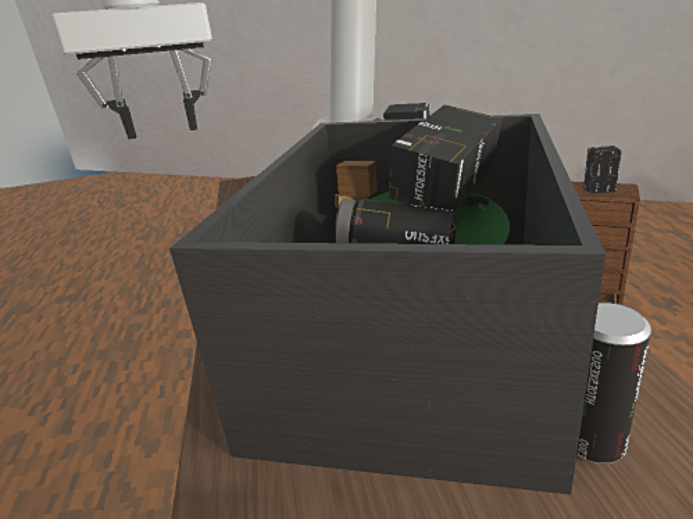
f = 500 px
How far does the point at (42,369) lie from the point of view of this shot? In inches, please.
about 83.8 in
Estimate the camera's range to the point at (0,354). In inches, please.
about 89.1 in
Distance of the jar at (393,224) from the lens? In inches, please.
about 19.8 in
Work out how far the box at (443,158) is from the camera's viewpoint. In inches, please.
about 20.0 in
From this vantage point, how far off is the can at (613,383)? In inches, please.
about 14.8 in
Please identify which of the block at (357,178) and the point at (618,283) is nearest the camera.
the block at (357,178)
